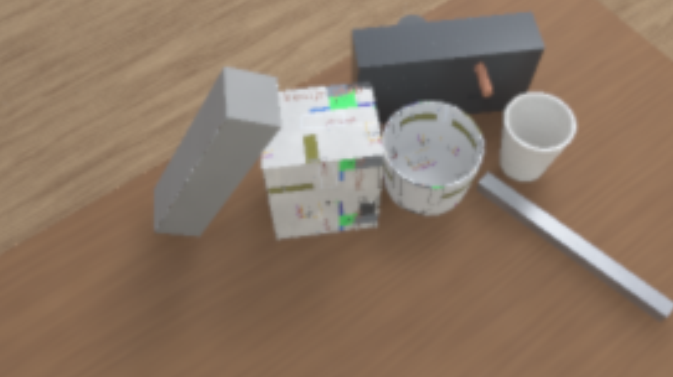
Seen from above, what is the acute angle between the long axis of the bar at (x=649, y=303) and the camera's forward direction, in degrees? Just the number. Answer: 47
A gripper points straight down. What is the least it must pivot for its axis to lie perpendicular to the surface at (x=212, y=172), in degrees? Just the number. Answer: 90
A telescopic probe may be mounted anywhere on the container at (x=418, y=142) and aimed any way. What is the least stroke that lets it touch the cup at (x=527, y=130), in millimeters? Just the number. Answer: 27
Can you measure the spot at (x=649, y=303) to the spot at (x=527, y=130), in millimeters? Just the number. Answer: 223
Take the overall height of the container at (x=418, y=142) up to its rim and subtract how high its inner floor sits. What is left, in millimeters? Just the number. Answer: 72
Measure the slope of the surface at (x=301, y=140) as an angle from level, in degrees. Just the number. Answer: 0
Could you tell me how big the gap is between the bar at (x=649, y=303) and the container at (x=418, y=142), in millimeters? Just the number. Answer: 9
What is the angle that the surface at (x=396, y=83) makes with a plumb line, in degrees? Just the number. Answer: 0
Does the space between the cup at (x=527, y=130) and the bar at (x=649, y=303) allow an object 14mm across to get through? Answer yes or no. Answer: yes
